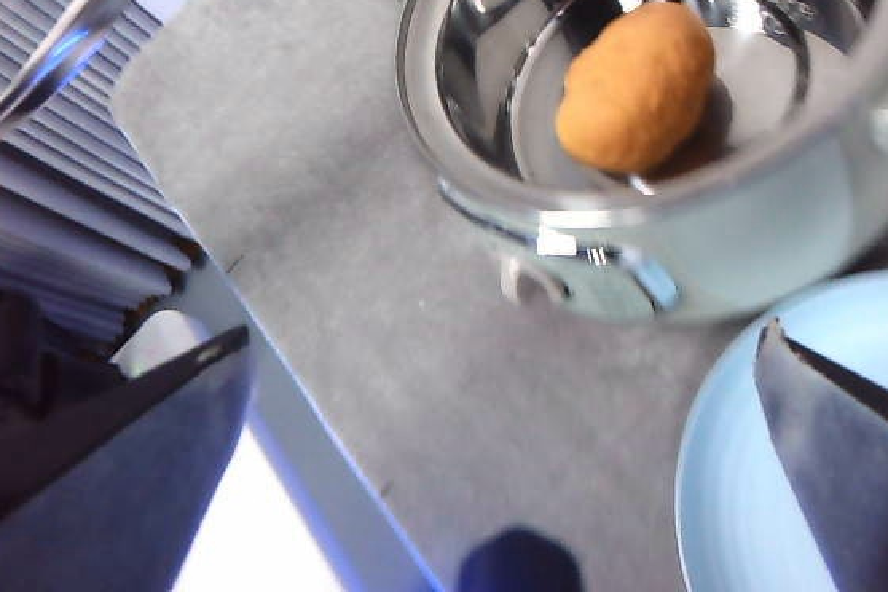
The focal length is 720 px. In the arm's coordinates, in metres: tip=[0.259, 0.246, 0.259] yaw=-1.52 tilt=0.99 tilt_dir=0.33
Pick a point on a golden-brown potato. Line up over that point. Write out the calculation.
Golden-brown potato: at (636, 86)
Spot straight below the gripper: (708, 531)
Gap right in the picture ≈ 0.009 m (measured parallel to the ground, though from here the point appears left of the landing spot)
Gap up in the picture ≈ 0.171 m
Picture right, in the arm's axes = (cos(yaw), sin(yaw)) = (cos(-1.52), sin(-1.52)) = (0.051, -0.999)
Picture up, in the arm's axes = (-sin(yaw), cos(yaw)) = (0.999, 0.051)
Move = gap right * picture right + gap up * picture up = 0.009 * (0.051, -0.999) + 0.171 * (0.999, 0.051) = (0.171, 0.000) m
Target = tip + move = (0.259, 0.246) + (0.171, 0.000) = (0.430, 0.246) m
Distance to move = sqrt(0.171^2 + 0.000^2) = 0.171 m
Lined up before the move (within 0.02 m)? 0.171 >= 0.02, so no
